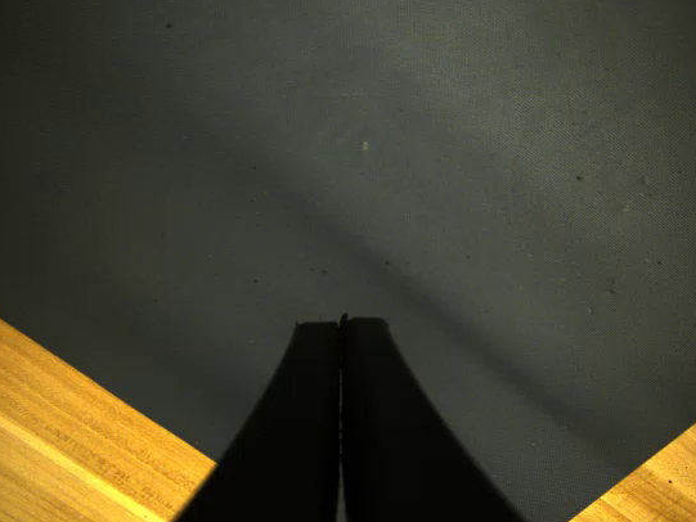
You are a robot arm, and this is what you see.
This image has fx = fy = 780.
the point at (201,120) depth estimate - 225 mm
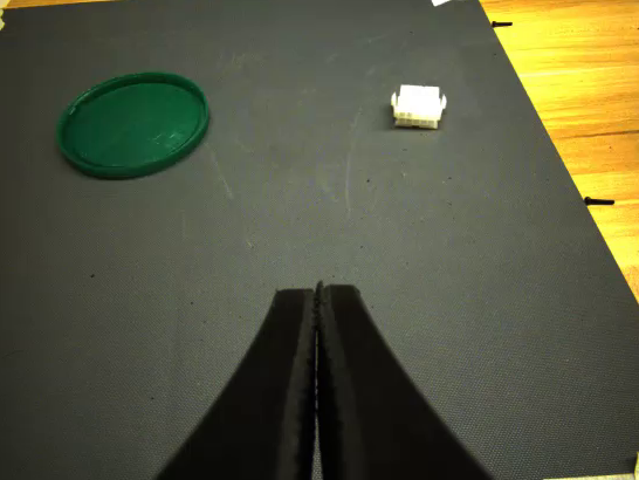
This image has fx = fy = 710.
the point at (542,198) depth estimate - 311 mm
